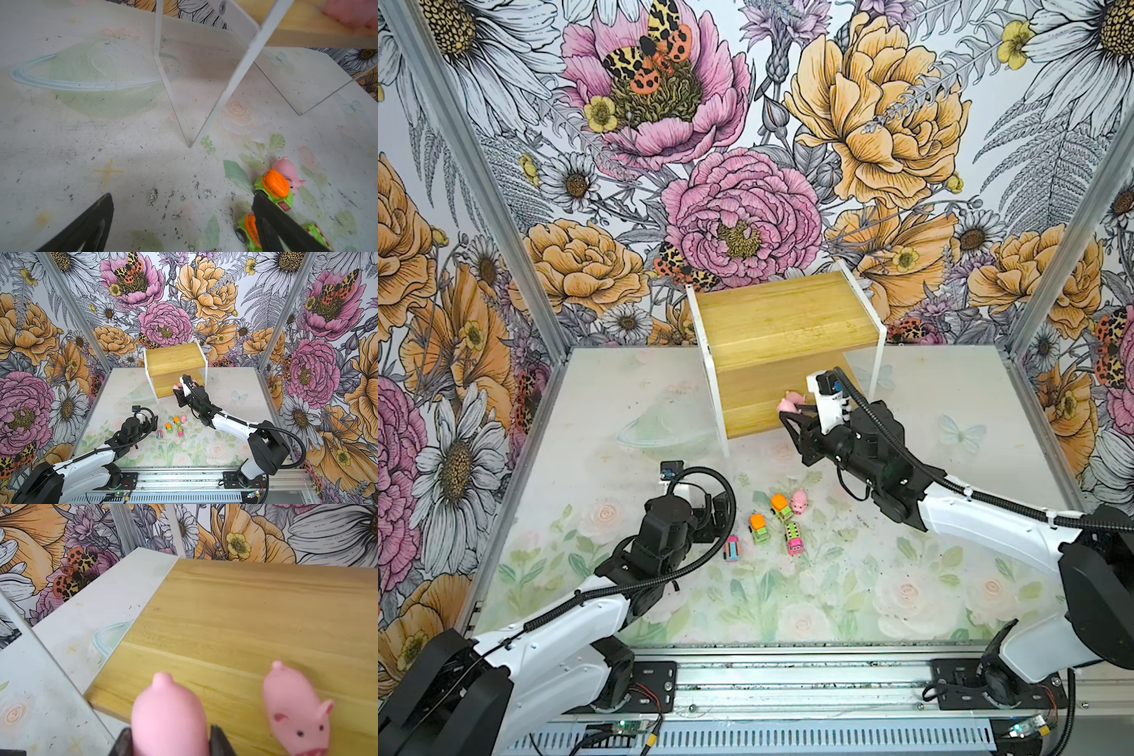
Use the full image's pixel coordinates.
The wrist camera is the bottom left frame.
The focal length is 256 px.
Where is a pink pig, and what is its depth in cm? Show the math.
Pixel: (169, 721)
Edges: (132, 741), (207, 741)
Apparent span = 207 - 132 = 75 px
Actual span ≈ 2.5 cm
Depth = focal length · actual span / apparent span = 256 · 2.5 / 75 = 8.5 cm
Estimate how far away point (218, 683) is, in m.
0.189
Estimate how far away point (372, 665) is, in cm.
17.3
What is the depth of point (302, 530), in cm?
45.6
